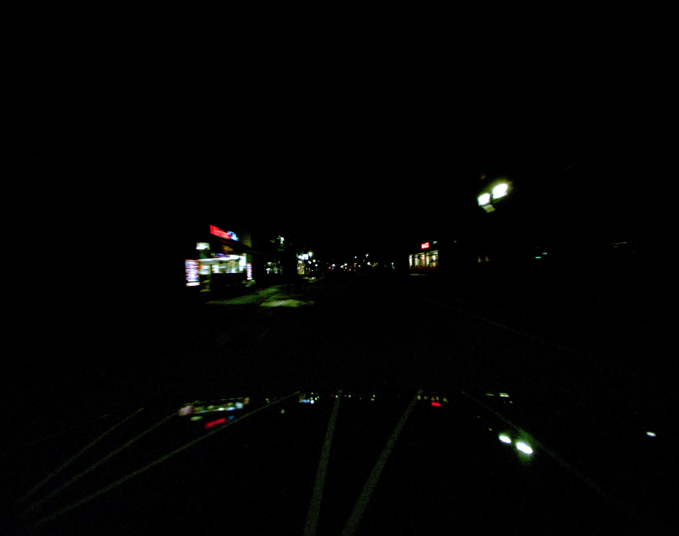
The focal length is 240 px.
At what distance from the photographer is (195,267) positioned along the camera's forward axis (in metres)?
11.7

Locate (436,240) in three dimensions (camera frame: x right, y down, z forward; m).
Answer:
(5.99, -1.92, 14.99)

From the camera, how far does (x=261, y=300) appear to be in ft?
43.3

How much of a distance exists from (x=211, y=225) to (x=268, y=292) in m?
6.18

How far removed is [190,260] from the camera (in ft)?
37.6

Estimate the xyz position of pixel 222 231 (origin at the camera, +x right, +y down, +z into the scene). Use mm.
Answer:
(-7235, -2382, 14589)

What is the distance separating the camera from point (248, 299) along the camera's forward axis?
1392cm

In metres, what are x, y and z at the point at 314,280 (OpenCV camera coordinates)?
(-2.79, 1.05, 24.90)

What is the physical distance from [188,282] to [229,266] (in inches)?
299

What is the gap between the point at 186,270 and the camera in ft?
36.4

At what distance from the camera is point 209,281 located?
13.1m

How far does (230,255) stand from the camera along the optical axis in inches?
618

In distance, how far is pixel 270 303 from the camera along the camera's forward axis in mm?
11904

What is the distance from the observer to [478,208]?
22.8 meters
